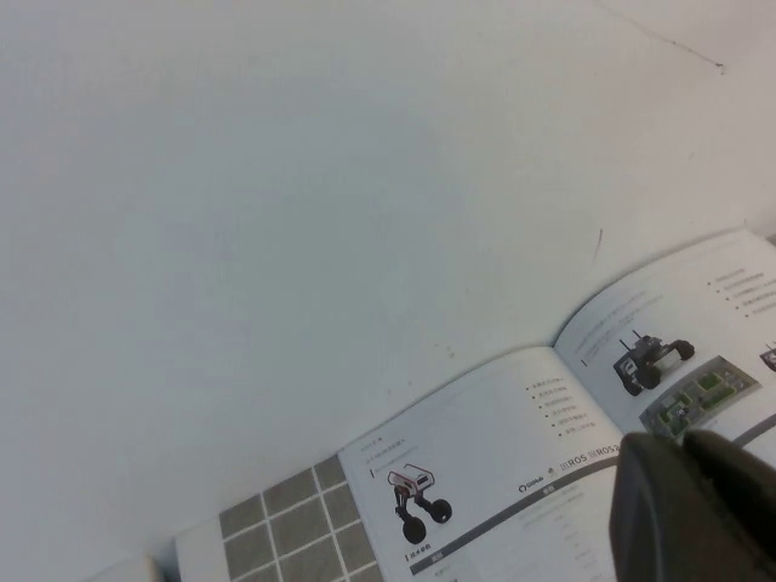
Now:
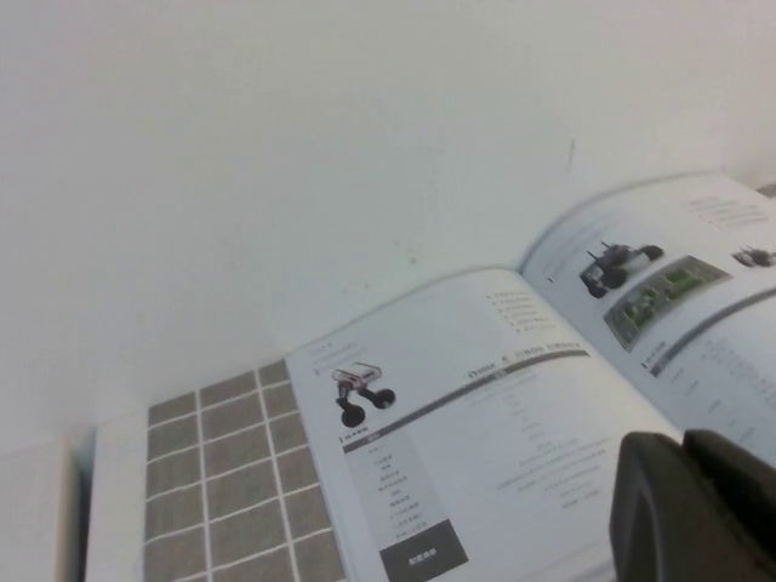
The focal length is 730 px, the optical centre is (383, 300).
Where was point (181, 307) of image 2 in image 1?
[243, 439]
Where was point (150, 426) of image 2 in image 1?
[225, 537]
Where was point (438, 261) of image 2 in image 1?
[476, 354]
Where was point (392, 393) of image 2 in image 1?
[448, 505]
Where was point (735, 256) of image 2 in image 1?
[763, 357]
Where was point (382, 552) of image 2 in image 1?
out of view
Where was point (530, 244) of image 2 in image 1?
[562, 323]
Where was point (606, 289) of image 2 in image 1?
[641, 387]
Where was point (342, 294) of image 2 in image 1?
[388, 396]
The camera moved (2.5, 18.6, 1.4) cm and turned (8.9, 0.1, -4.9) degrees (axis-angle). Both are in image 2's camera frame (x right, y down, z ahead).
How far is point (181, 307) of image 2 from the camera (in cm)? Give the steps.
Match in image 1: (243, 439)
Lens distortion: small
Corrected for the turn = (243, 439) rotated by (-8.9, -0.1, 4.9) degrees = (219, 548)
Shift in y = 548 − 307 = 241 px
Pixels from centre = 548 − 300 = 248 px
Depth = (focal length × move down − pixels from centre × move ahead) / shift = (730 × 18.6 − 248 × 1.4) / 241 = (13578 − 347.2) / 241 = 13230.8 / 241 = 54.9 cm
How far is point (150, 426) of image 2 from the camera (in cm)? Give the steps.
Match in image 1: (225, 537)
Lens distortion: small
Corrected for the turn = (225, 537) rotated by (-8.9, -0.1, 4.9) degrees = (187, 654)
Shift in y = 654 − 426 = 228 px
Pixels from centre = 654 − 300 = 354 px
Depth = (focal length × move down − pixels from centre × move ahead) / shift = (730 × 18.6 − 354 × 1.4) / 228 = (13578 − 495.6) / 228 = 13082.4 / 228 = 57.4 cm
